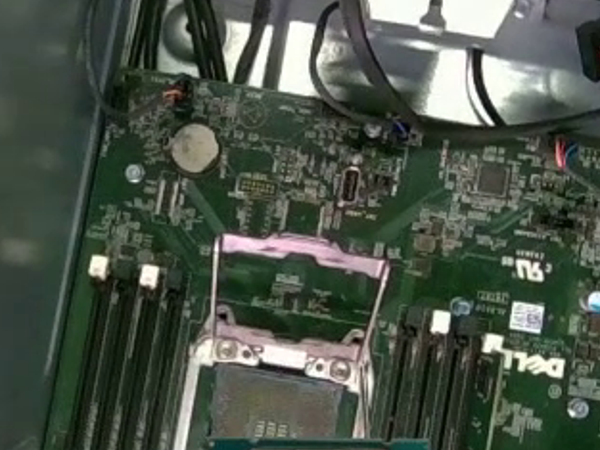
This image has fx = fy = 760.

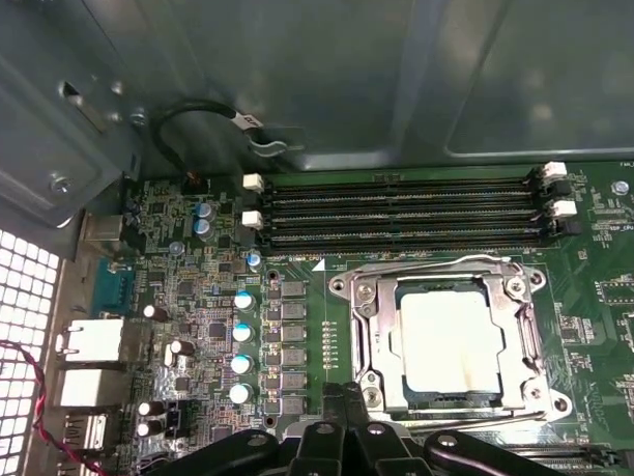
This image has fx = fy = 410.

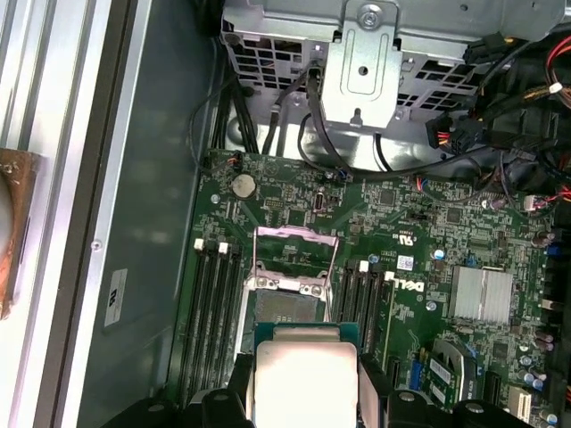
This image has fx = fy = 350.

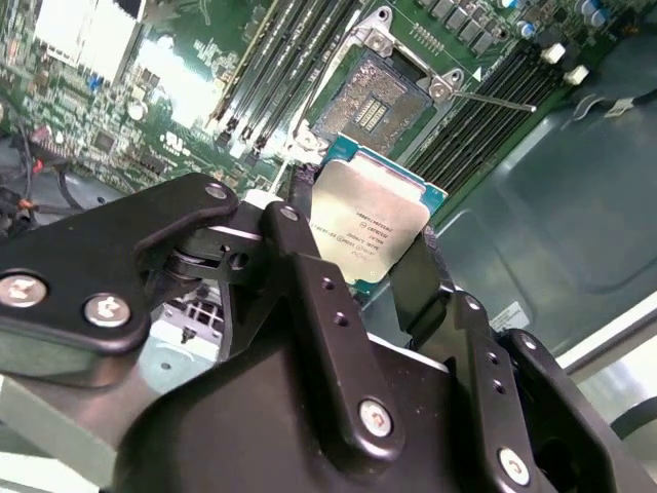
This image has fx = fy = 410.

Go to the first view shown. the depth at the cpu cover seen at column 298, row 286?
312 mm

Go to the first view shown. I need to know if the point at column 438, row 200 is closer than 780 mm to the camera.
yes

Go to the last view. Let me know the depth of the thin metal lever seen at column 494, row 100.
246 mm

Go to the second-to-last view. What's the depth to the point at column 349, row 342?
146 mm

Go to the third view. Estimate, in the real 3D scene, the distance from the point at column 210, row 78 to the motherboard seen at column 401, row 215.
202 mm

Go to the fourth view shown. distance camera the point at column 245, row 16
224 mm

